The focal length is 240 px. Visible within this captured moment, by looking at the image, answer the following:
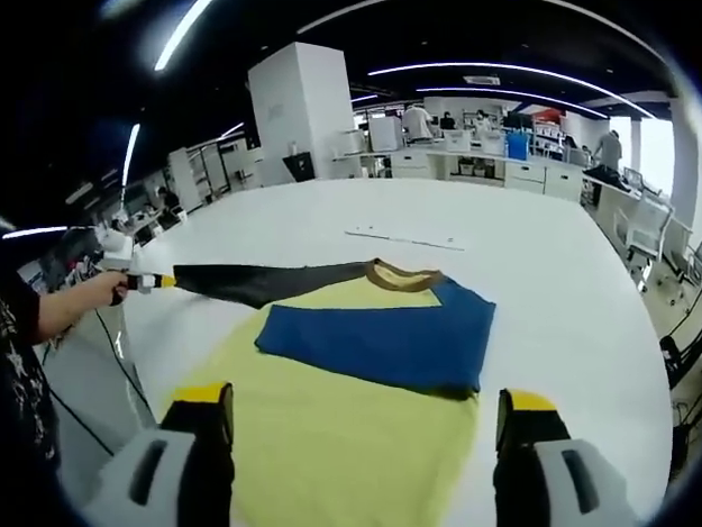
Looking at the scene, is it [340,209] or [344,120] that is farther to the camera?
[344,120]

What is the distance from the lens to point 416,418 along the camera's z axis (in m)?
0.191

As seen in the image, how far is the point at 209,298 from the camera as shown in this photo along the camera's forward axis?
453mm

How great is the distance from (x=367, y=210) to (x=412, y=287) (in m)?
0.427

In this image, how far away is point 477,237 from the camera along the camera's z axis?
1.580 ft

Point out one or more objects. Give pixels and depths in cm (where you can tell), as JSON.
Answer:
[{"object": "white table", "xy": [550, 273], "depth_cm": 32.8}, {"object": "brown collar", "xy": [404, 279], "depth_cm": 38.9}, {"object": "dark sleeve", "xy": [270, 282], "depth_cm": 45.4}, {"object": "yellow T-shirt", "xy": [348, 442], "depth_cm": 18.2}, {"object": "cable", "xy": [118, 350]}, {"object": "thin pale strip", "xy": [399, 239], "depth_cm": 52.7}]

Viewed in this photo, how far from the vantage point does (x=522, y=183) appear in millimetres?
1644

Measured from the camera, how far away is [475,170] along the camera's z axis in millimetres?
3909

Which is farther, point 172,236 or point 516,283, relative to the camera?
point 172,236

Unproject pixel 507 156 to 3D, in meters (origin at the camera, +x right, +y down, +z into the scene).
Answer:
(1.474, -1.060, 1.746)

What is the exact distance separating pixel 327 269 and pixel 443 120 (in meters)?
6.428

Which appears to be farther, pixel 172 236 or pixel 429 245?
pixel 172 236

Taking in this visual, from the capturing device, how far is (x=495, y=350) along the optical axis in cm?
23.7

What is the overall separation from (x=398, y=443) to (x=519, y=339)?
200mm

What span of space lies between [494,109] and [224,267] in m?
7.051

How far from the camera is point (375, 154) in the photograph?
2.335 metres

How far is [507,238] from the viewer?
46.1 cm

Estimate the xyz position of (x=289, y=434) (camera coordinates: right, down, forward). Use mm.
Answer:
(-67, 177, 195)
